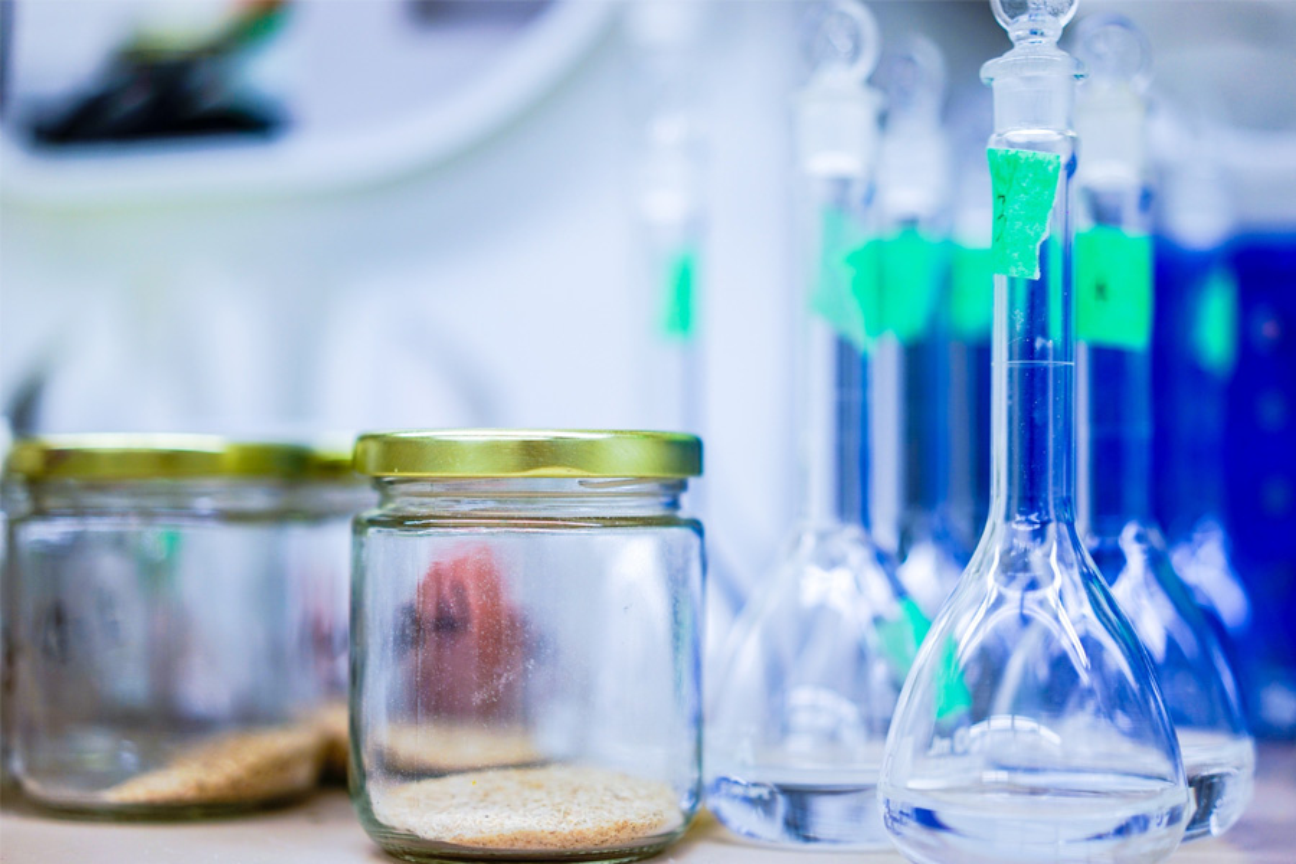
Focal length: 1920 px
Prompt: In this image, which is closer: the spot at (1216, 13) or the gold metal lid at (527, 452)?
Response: The closer one is the gold metal lid at (527, 452).

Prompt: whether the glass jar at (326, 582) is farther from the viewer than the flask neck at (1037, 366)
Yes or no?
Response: Yes.

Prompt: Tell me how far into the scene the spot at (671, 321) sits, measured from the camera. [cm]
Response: Roughly 54.9 centimeters.

